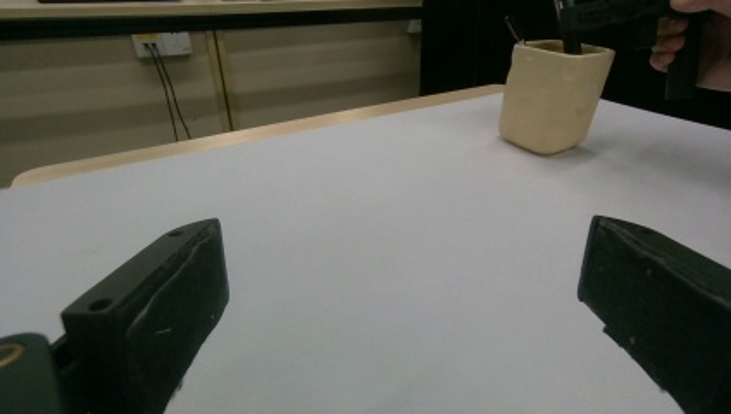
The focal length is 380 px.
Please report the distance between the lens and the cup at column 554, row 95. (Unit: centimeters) 38.3 cm.
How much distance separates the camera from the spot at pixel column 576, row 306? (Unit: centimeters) It's 23.3 cm away.
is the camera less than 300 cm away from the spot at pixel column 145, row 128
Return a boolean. True
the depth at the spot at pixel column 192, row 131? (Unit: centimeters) The spot at pixel column 192, row 131 sits about 143.1 cm away.
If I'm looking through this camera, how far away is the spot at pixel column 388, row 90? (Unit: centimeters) Roughly 186.6 cm from the viewpoint.
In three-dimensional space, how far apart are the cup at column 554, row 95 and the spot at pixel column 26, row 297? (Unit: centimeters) I'd say 46.5 cm.
